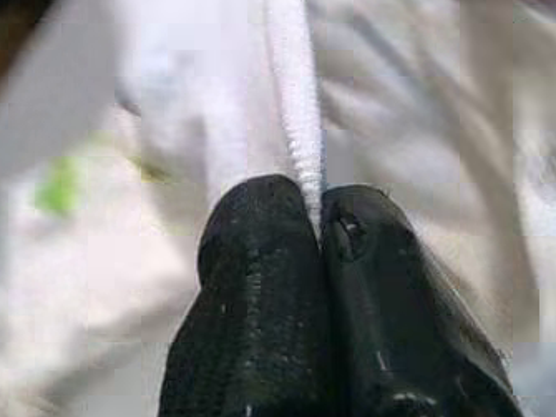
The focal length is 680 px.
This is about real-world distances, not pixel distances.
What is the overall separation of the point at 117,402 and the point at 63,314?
0.074 meters

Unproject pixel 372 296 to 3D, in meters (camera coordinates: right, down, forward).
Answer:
(0.009, 0.009, 0.067)

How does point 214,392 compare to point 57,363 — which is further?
point 57,363

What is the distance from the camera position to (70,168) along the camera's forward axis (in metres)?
0.504

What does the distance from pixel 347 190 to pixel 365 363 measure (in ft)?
0.095

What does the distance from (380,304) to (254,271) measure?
0.043ft

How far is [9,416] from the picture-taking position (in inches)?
15.36

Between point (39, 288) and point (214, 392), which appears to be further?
point (39, 288)

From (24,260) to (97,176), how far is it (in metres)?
0.089

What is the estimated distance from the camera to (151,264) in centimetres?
38.7

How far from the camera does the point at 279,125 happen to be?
0.104 meters

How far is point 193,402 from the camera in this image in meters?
0.061

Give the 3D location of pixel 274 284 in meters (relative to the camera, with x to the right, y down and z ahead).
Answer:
(0.000, 0.008, 0.068)

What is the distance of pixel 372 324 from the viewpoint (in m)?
0.064

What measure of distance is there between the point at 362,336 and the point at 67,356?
357mm

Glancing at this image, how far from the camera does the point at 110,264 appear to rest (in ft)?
1.355

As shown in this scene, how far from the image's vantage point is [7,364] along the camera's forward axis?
0.426 meters

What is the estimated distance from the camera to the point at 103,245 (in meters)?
0.429

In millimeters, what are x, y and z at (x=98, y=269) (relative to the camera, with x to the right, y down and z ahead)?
(-111, 38, 417)

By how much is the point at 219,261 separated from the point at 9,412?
1.209 ft
